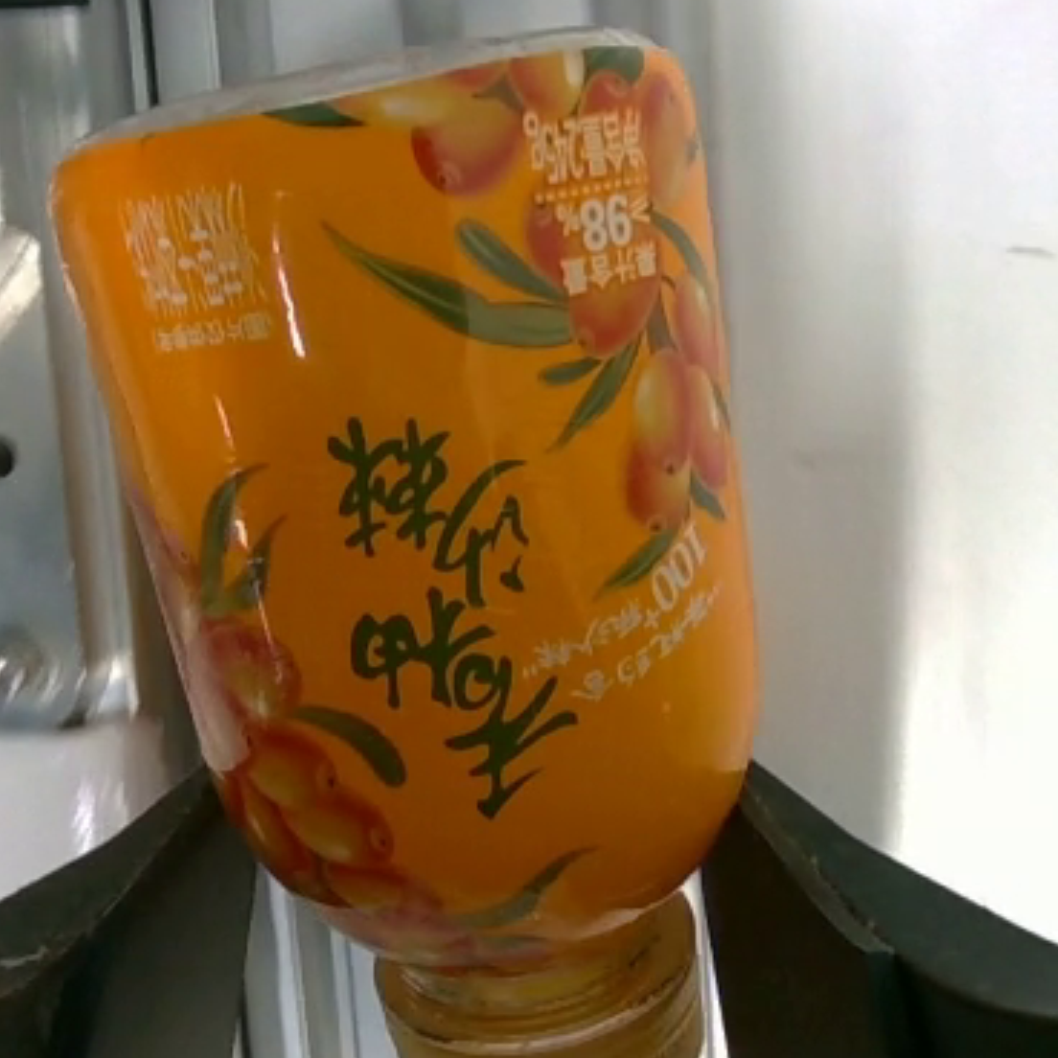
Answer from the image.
- Does the width of the orange label exceed 24 millimeters?
- yes
